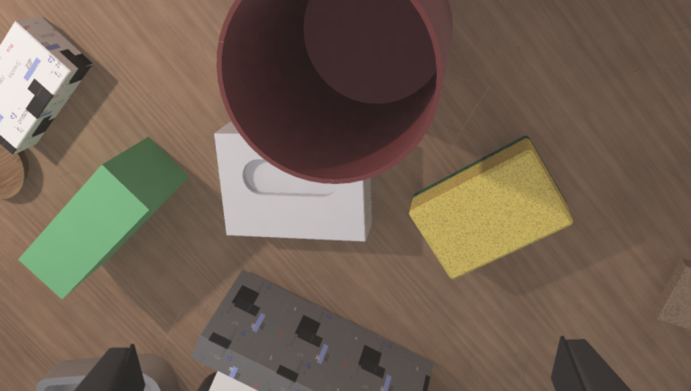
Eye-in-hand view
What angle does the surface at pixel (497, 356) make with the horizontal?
0 deg
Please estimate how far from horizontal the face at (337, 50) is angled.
0 deg
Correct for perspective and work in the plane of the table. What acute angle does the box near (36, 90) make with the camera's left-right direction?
48 deg
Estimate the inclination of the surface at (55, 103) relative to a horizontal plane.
90 deg
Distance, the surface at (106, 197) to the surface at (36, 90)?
93 mm
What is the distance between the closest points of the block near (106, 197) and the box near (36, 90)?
57 mm
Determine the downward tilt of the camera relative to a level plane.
66 deg
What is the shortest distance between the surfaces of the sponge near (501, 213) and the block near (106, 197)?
164 mm
